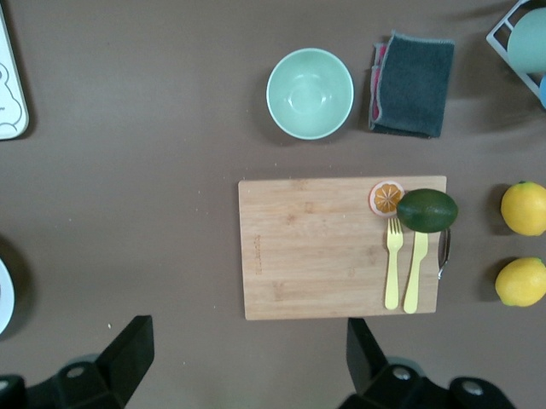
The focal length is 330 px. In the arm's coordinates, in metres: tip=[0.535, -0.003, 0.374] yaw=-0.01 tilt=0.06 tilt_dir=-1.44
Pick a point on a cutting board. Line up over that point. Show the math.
Cutting board: pixel (313, 239)
Spot straight below the gripper: (264, 204)
Offset right in the picture ~ 0.080 m
Offset up in the picture ~ -0.058 m
Picture right, in the arm's axes = (cos(yaw), sin(yaw)) = (cos(-0.01), sin(-0.01)) = (1.000, -0.010)
Picture up, in the arm's axes = (-sin(yaw), cos(yaw)) = (0.010, 1.000)
Move = offset right * picture right + offset up * picture up = 0.080 * (1.000, -0.010) + (-0.058) * (0.010, 1.000) = (0.079, -0.059) m
Goal = tip + move = (0.535, -0.003) + (0.079, -0.059) = (0.614, -0.062) m
Length of the move = sqrt(0.079**2 + (-0.059)**2) = 0.099 m
Lined up already (within 0.02 m)? 0.099 >= 0.02, so no
